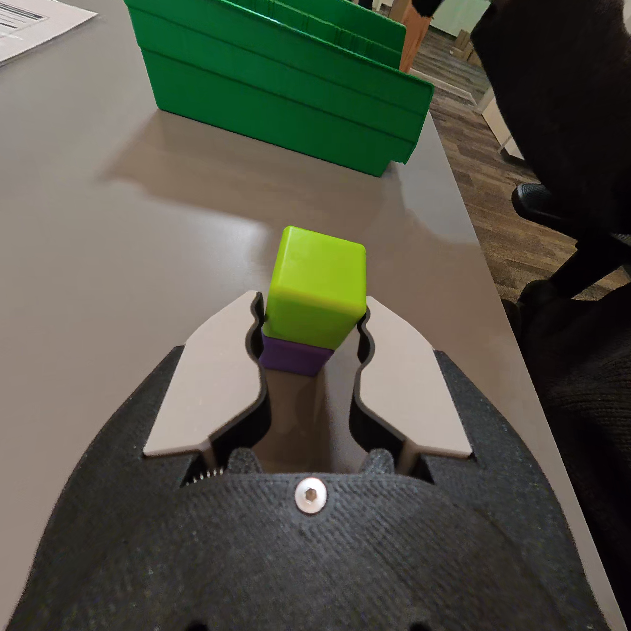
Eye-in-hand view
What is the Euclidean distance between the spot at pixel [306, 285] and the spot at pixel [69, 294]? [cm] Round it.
approx 16 cm

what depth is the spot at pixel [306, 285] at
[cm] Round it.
That's 11 cm.

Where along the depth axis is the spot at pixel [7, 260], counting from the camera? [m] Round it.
0.16 m.

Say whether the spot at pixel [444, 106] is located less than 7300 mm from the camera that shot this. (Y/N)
Y

